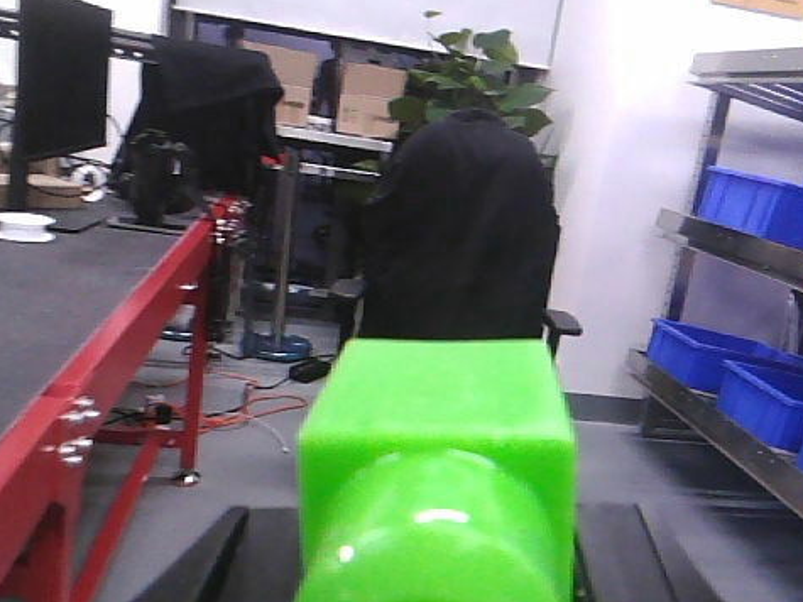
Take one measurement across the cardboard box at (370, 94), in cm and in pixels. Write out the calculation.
Real size ≈ 27.2 cm
Edges: (365, 136), (375, 66)
Apparent size = √((375 − 365)² + (136 − 66)²) = 71 px
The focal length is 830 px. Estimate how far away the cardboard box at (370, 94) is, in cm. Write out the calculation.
Depth = focal length × real size ÷ apparent size = 830 × 27.2 ÷ 71 = 318.0 cm
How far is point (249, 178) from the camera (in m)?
2.620
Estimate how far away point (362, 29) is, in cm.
353.5
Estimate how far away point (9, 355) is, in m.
0.985
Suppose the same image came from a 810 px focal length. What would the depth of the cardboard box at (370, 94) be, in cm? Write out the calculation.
Depth = focal length × real size ÷ apparent size = 810 × 27.2 ÷ 71 = 310.3 cm
